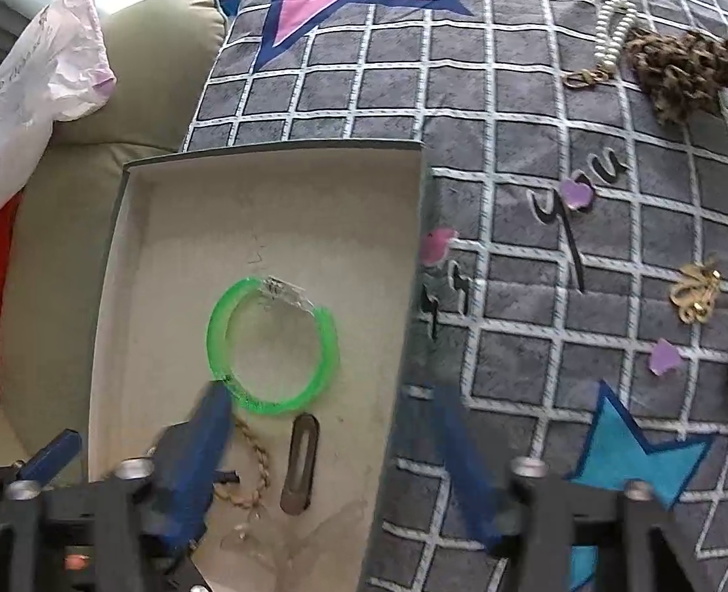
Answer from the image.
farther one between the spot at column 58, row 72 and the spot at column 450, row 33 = spot at column 58, row 72
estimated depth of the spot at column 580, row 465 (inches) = 6.8
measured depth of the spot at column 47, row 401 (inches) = 16.8
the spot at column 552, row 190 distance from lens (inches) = 7.7
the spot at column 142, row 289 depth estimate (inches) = 10.2
